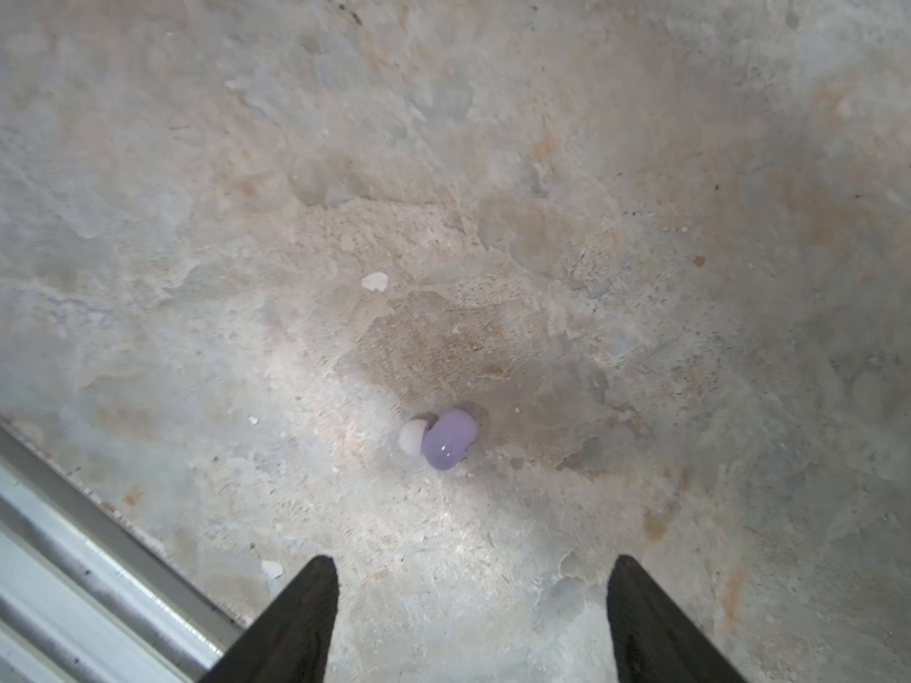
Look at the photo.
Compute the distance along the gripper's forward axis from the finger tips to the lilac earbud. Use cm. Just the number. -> 6
